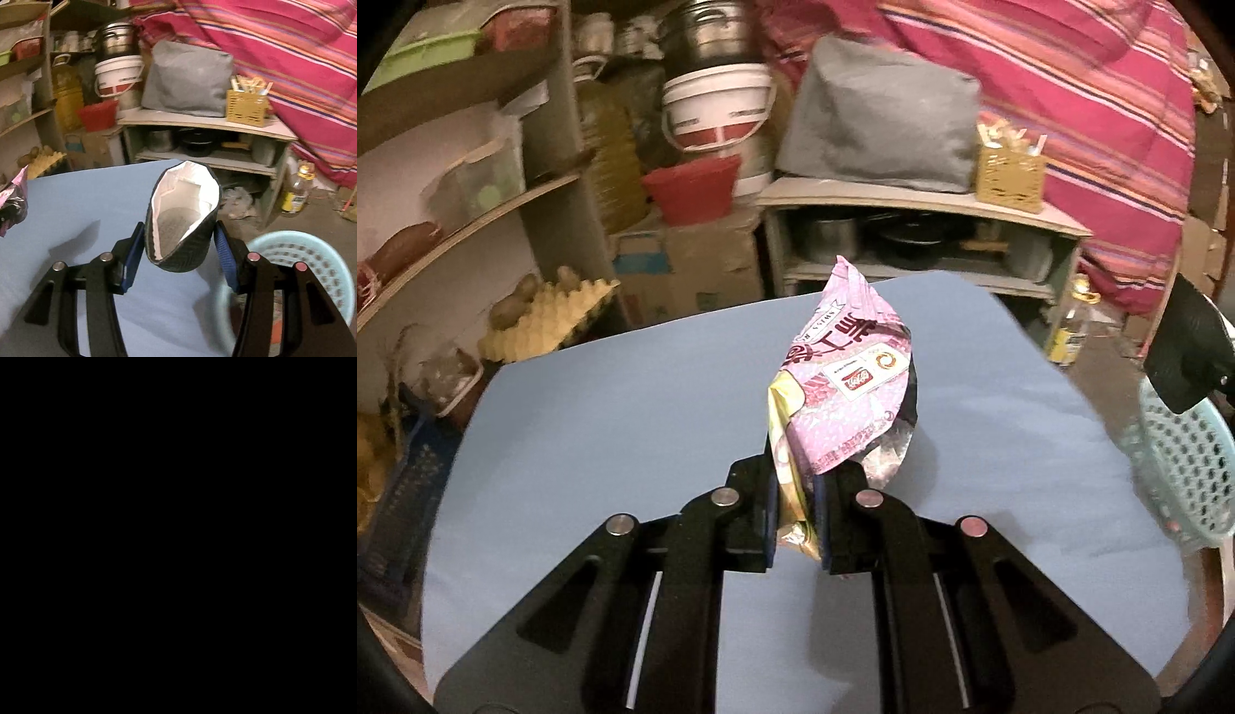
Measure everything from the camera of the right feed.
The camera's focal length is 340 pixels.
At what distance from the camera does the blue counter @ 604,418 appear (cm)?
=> 29.6cm
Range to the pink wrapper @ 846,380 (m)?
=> 0.098m
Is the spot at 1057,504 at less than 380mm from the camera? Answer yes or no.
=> yes
